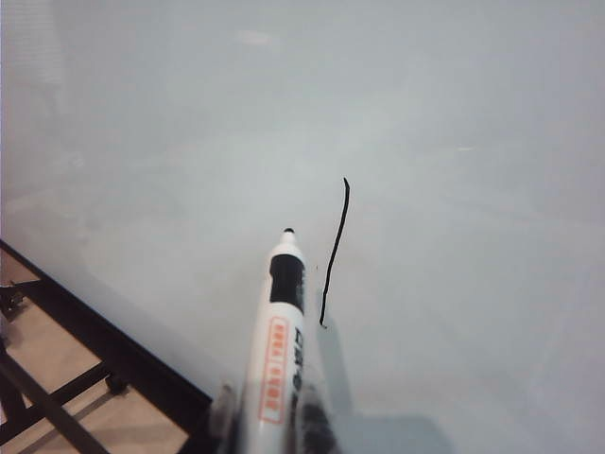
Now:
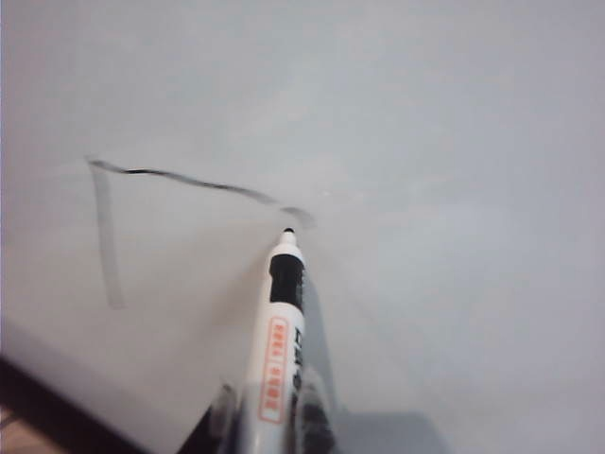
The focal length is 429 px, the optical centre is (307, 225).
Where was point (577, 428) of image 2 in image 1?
out of view
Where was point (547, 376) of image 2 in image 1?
out of view
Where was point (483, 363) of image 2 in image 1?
out of view
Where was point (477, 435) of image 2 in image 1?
out of view
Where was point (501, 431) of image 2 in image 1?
out of view
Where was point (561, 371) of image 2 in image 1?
out of view
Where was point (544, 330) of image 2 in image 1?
out of view
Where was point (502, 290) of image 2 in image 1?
out of view
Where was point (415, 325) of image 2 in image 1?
out of view
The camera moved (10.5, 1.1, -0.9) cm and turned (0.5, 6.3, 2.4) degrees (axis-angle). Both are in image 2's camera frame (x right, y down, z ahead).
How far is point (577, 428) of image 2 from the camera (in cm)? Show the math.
Same point in image 1: out of view, so can't triangulate
Depth ≈ 16.4 cm
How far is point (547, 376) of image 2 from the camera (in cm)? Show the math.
Same point in image 1: out of view, so can't triangulate
Depth ≈ 16.2 cm
